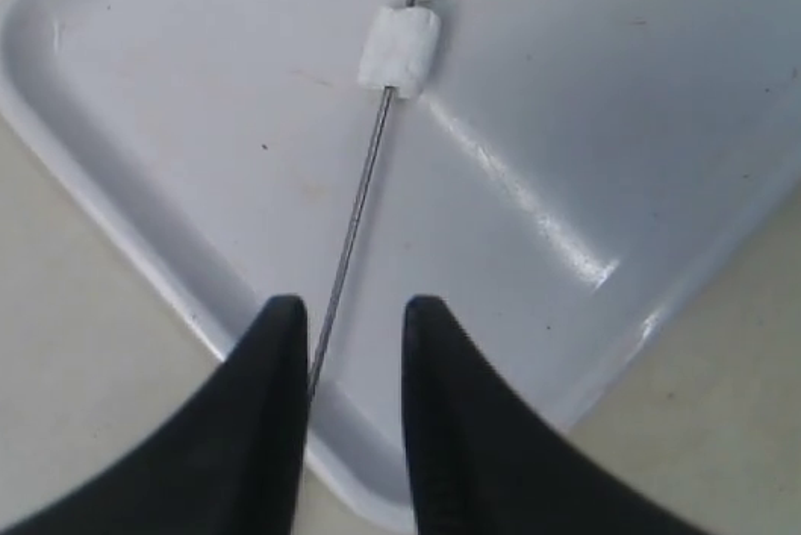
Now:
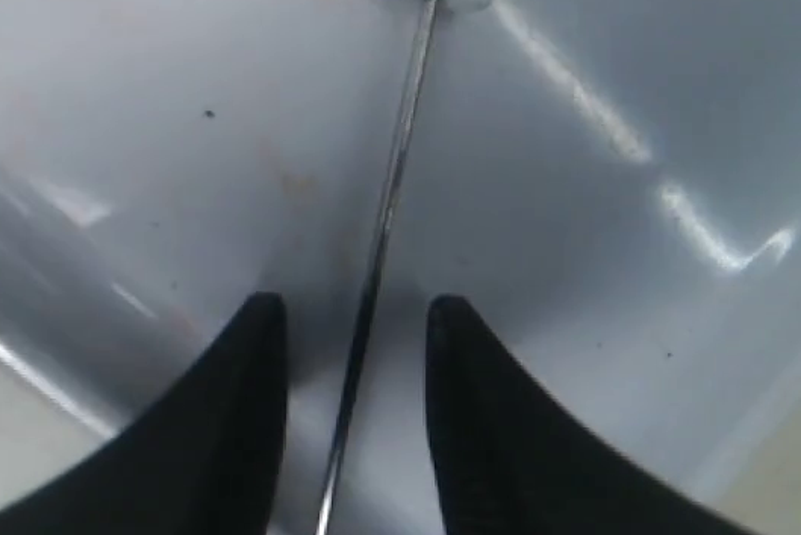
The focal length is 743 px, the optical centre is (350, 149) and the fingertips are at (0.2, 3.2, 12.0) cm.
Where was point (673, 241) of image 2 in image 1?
[544, 253]
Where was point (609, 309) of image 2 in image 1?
[498, 293]
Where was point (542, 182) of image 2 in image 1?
[453, 206]
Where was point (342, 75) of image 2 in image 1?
[334, 132]
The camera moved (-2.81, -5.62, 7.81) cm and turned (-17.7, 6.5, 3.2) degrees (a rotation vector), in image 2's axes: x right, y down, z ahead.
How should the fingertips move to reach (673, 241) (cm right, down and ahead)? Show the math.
Match in image 1: (544, 253)
Lens distortion: small
Corrected for the turn = (544, 253) rotated by (17.7, -6.5, -3.2) degrees = (456, 13)
Disparity in y = 13 − 241 = -228 px
Pixels from centre = 13 − 149 = -136 px
Depth = (focal length × move down − pixels from centre × move ahead) / disparity = (743 × (-5.62) − (-136) × 7.81) / (-228) = (-4175.66 − (-1062.16)) / (-228) = -3113.5 / (-228) = 13.7 cm
Right of the camera = (x − centre x) × depth / focal length = (673 − 350) × 13.7 / 743 = 6.0 cm
Down from the camera = (y − centre y) × depth / focal length = (241 − 149) × 13.7 / 743 = 1.7 cm
Offset = (right, down, depth) − fingertips = (6.0, 1.7, 13.7) − (0.2, 3.2, 12.0) = (5.8, -1.5, 1.7) cm
Between the fingers? no
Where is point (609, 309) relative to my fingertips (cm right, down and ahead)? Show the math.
Match in image 1: (498, 293)
Lens distortion: small
Corrected for the turn = (498, 293) rotated by (17.7, -6.5, -3.2) degrees = (412, 55)
Disparity in y = 55 − 309 = -254 px
Pixels from centre = 55 − 149 = -94 px
Depth = (focal length × move down − pixels from centre × move ahead) / disparity = (743 × (-5.62) − (-94) × 7.81) / (-254) = (-4175.66 − (-734.14)) / (-254) = -3441.52 / (-254) = 13.5 cm
Right of the camera = (x − centre x) × depth / focal length = (609 − 350) × 13.5 / 743 = 4.7 cm
Down from the camera = (y − centre y) × depth / focal length = (309 − 149) × 13.5 / 743 = 2.9 cm
Offset = (right, down, depth) − fingertips = (4.7, 2.9, 13.5) − (0.2, 3.2, 12.0) = (4.5, -0.3, 1.5) cm
Between the fingers? no
